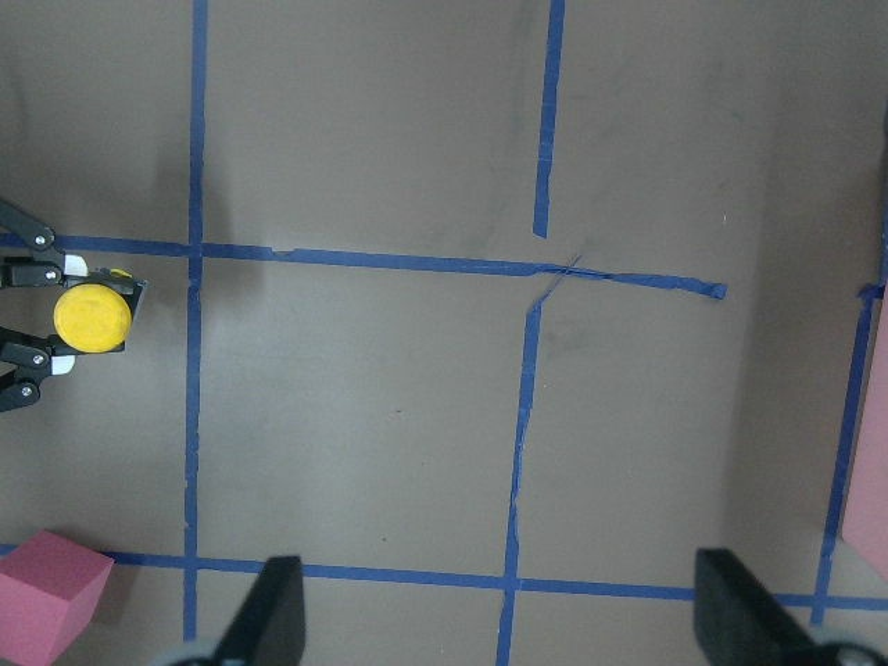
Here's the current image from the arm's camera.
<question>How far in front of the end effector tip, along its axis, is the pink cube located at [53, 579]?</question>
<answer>about 26.8 cm</answer>
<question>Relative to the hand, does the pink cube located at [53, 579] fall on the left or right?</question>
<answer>left</answer>
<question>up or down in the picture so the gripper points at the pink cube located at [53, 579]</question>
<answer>down</answer>
